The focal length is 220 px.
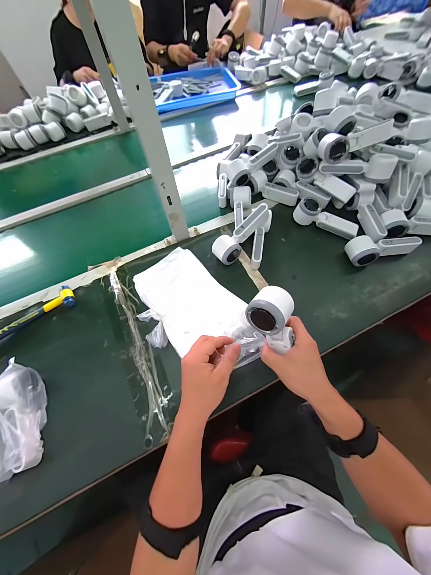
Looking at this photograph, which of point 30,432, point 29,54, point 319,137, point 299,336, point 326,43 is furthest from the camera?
point 29,54

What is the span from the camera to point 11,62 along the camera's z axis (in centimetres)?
152.6

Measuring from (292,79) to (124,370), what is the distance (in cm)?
140.2

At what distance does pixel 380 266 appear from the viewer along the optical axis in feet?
1.793

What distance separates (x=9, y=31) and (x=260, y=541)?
107.71 inches

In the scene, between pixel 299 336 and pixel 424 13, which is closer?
pixel 299 336

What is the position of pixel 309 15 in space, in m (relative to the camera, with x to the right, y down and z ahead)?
(0.484, -1.401, 1.125)

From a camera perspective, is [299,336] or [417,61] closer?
[299,336]

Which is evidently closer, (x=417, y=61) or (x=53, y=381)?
(x=53, y=381)

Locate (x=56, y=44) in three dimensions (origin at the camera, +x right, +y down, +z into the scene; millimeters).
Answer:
(-772, -1183, 1063)

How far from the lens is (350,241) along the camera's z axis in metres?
0.539

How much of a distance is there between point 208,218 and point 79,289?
43.4cm

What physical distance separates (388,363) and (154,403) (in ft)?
3.908

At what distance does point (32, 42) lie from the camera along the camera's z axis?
4.997ft

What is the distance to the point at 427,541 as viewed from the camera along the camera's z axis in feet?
0.826

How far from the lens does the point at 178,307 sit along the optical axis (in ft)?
1.471

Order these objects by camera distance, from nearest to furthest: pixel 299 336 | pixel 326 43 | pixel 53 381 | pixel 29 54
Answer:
pixel 299 336, pixel 53 381, pixel 326 43, pixel 29 54

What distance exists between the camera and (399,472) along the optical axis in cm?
29.3

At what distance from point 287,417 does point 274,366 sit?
27.7cm

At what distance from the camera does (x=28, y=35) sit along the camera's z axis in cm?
149.4

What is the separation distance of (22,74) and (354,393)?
304.2 centimetres

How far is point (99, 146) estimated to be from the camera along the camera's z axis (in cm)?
103.0

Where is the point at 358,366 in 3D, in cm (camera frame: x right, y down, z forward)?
(76.0, 41.9, 116.2)
